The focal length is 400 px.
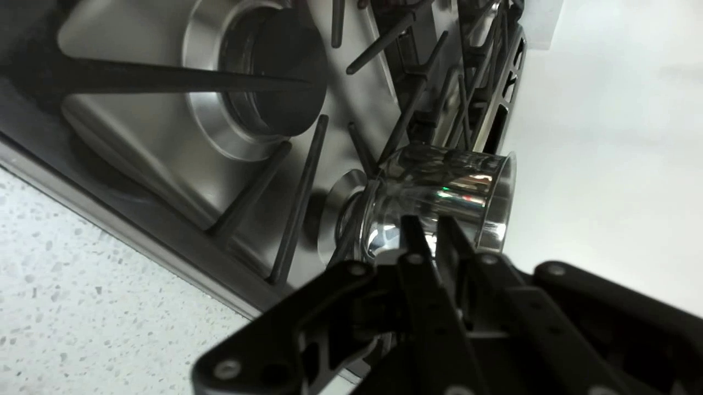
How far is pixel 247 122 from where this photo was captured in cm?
28.7

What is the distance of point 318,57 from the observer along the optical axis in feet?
1.021

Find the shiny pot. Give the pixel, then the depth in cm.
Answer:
(439, 184), 37.4 cm

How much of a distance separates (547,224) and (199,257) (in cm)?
61.9

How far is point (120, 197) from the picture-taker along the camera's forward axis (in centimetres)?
16.6

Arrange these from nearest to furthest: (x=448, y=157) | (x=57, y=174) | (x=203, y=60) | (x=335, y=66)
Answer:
1. (x=57, y=174)
2. (x=203, y=60)
3. (x=335, y=66)
4. (x=448, y=157)

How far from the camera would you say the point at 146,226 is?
0.186 meters

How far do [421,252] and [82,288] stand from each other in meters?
0.170

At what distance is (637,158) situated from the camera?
26.64 inches

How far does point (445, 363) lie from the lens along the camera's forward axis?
7.6 centimetres

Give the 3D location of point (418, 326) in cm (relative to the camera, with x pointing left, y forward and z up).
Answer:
(-1.4, 8.9, -2.8)

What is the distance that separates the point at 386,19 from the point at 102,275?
0.994ft

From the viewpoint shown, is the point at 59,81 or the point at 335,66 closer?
the point at 59,81

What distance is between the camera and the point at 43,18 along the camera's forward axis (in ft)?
0.411

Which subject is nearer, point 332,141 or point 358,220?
point 358,220

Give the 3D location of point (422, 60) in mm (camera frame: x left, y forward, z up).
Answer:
(-84, 497, 172)

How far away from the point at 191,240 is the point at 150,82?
0.257ft

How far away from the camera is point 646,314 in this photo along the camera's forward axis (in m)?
0.100
